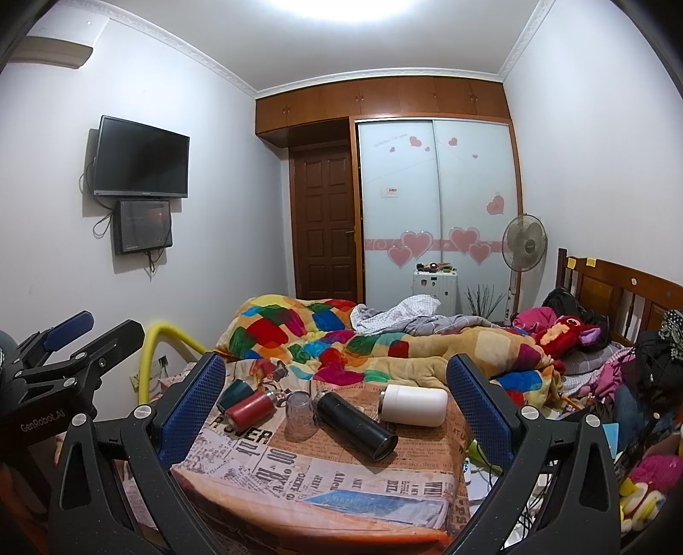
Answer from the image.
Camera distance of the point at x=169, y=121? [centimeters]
~126.5 cm
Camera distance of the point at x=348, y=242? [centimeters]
~297.9 cm
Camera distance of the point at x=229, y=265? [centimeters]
~210.6 cm
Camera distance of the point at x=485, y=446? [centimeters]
~6.8 cm
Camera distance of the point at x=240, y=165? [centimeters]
~217.2 cm
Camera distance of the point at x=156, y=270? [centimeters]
~134.4 cm
